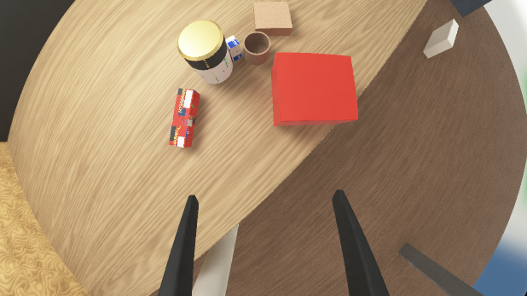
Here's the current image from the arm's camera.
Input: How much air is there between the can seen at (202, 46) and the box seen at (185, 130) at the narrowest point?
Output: About 25 millimetres
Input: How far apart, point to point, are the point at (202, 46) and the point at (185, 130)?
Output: About 143 millimetres
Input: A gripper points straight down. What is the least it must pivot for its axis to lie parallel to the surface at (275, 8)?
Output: About 90°
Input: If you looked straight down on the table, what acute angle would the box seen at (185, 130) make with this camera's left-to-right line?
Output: About 81°
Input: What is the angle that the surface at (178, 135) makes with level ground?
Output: About 0°
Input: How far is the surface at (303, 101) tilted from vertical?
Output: About 90°
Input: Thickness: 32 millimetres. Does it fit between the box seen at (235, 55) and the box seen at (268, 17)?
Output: Yes
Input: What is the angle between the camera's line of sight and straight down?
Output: About 4°
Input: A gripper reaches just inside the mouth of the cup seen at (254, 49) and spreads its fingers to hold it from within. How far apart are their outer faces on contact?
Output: About 42 millimetres
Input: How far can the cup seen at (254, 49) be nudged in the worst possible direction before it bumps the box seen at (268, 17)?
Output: About 16 millimetres
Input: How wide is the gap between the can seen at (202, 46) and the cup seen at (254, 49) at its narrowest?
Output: About 26 millimetres
